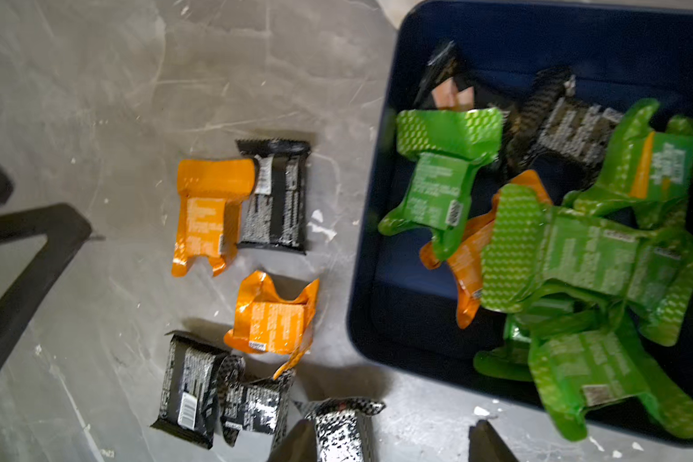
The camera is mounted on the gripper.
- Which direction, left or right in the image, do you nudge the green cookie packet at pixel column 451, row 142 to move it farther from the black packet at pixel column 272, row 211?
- right
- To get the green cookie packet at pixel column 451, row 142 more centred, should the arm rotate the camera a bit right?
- yes
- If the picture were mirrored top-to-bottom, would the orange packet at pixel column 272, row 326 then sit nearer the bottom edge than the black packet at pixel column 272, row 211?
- no
